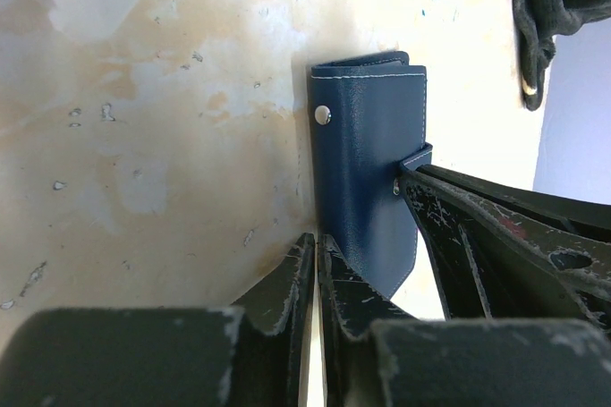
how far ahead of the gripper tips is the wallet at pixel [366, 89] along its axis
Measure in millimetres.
Looks like 38 mm.
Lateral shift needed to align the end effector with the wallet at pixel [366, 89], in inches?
From here, 0.8 in right.
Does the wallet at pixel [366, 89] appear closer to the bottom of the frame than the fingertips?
No.
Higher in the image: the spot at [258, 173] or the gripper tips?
The spot at [258, 173] is higher in the image.
